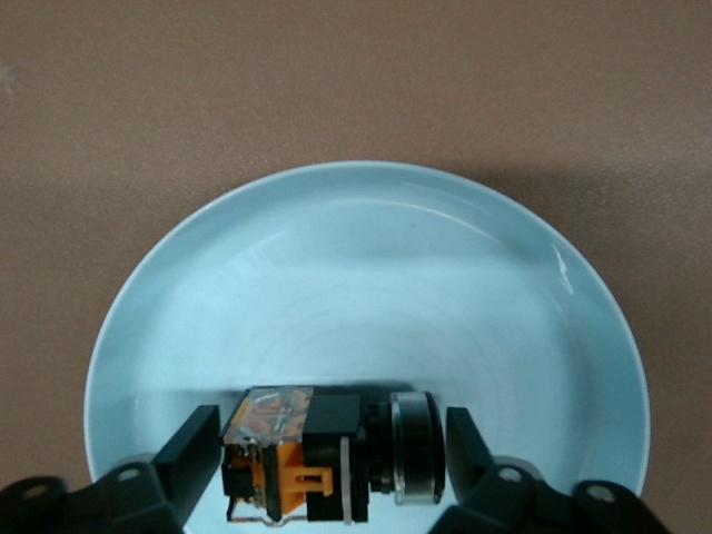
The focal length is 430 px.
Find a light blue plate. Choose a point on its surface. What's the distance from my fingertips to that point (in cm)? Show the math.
Where the fingertips would meet: pixel (332, 434), depth ~ 16.4 cm
Light blue plate: pixel (352, 272), depth ~ 14.5 cm
Ahead = object depth - fingertip depth = 14.5 - 16.4 = -1.9 cm
Right of the fingertips ~ 0.8 cm
Down from the fingertips ~ -6.2 cm
Distance = sqrt(ahead**2 + right**2 + down**2) = sqrt((-1.9)**2 + 0.8**2 + (-6.2)**2) = 6.5 cm
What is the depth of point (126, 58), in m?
0.142
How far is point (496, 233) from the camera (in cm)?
13.7
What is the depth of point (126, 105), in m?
0.145
